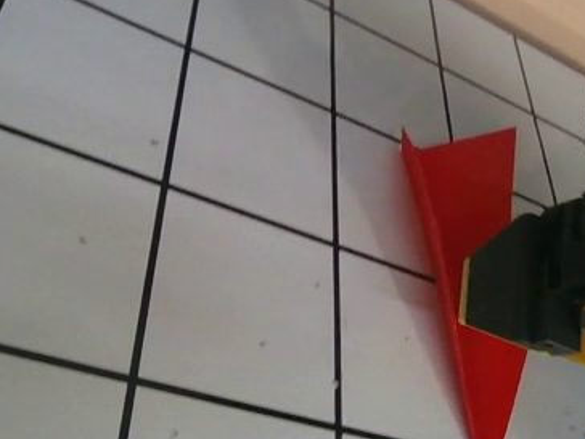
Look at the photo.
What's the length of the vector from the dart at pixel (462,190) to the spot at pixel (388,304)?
~10.8 cm
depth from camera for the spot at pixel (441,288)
~36.7 cm
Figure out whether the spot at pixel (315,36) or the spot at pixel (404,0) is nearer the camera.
the spot at pixel (315,36)
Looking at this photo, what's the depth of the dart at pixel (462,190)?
~41.4 cm
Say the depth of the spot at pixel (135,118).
~31.9 cm
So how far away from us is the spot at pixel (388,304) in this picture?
~34.6 cm
